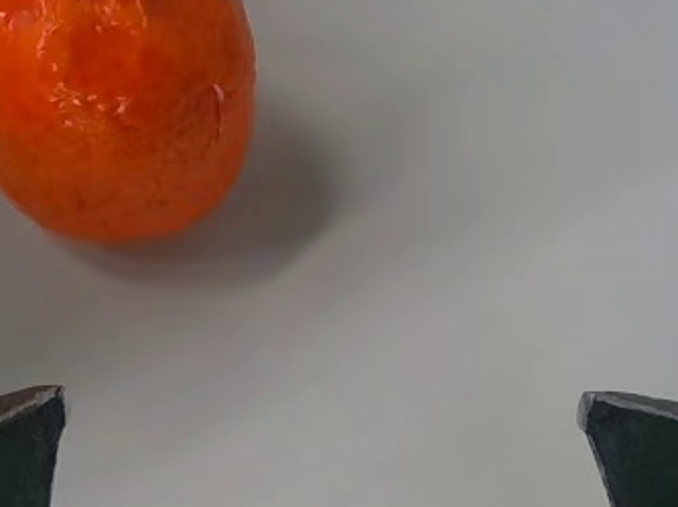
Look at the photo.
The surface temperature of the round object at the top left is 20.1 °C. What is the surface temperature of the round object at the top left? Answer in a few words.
20.1 °C
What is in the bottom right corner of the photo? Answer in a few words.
A dark gripper finger
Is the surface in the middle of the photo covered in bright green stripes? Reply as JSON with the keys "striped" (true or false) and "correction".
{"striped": false, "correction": "The surface is plain and pale grey, with no green stripes."}
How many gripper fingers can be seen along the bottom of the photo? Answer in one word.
Two
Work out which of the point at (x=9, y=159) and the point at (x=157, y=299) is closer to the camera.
the point at (x=9, y=159)
